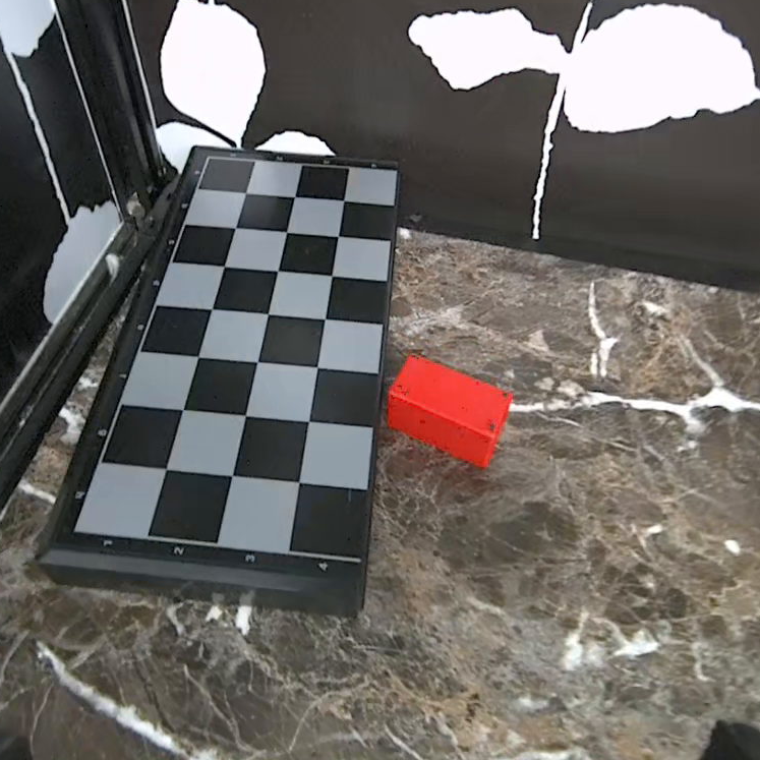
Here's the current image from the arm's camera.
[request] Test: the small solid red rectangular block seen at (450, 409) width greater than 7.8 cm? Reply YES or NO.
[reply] NO
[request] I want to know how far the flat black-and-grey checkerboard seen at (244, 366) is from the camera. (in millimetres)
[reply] 356
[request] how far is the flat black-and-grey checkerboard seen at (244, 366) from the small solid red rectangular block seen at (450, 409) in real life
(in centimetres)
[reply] 10.7
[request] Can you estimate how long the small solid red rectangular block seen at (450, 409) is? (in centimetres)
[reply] 5.9
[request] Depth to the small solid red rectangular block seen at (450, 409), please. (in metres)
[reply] 0.343
